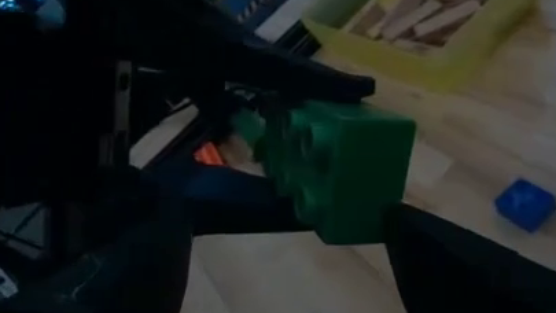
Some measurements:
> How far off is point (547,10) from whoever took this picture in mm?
512
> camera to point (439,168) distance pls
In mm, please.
458
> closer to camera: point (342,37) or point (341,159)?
point (341,159)
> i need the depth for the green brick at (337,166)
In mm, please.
108
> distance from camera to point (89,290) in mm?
62
